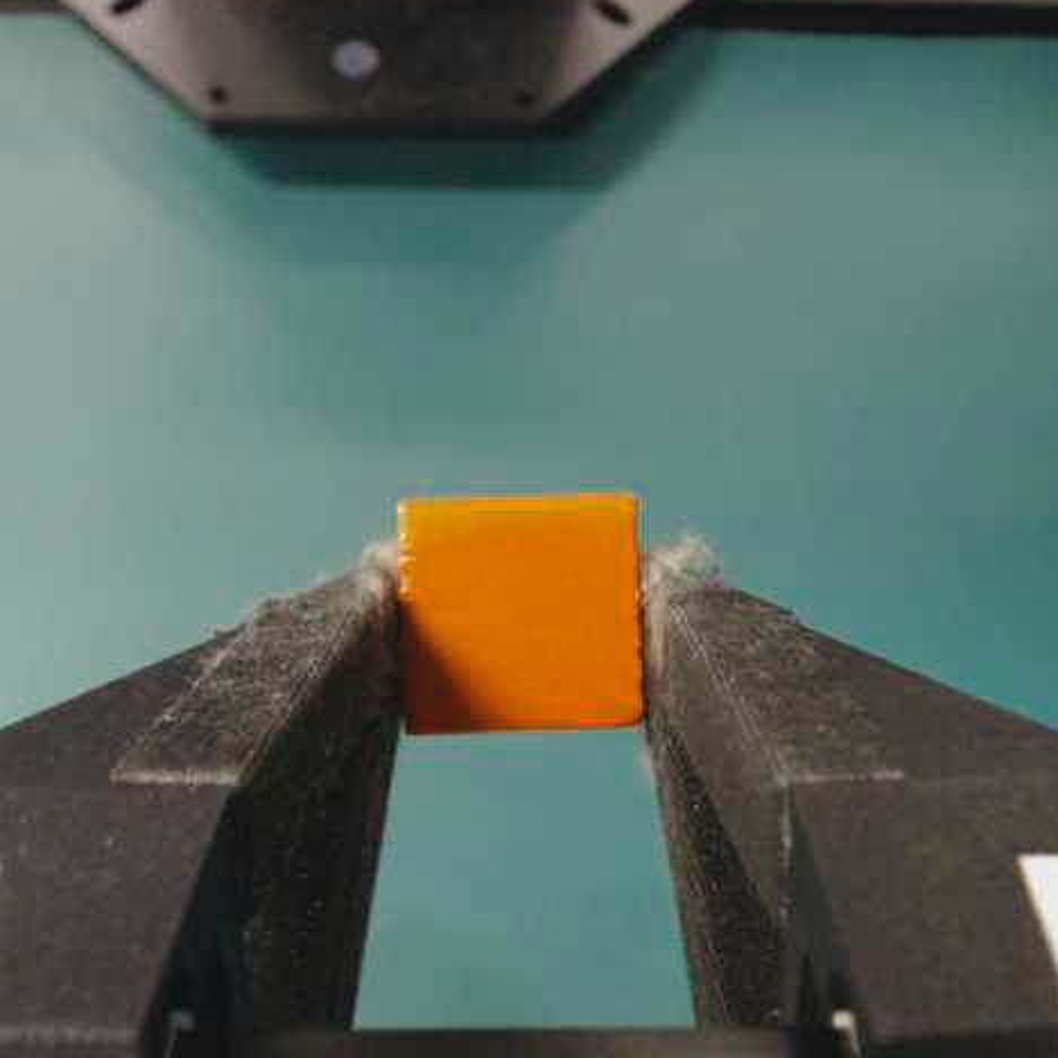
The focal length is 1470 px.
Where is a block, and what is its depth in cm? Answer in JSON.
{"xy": [521, 611], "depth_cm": 15.6}
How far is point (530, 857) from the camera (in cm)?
31.2
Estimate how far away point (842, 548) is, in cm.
34.8
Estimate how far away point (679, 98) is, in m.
0.395
